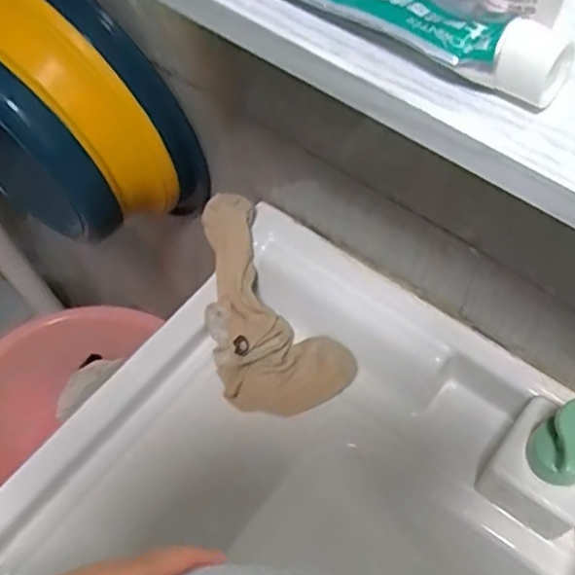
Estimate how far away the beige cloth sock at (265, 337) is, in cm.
56.7
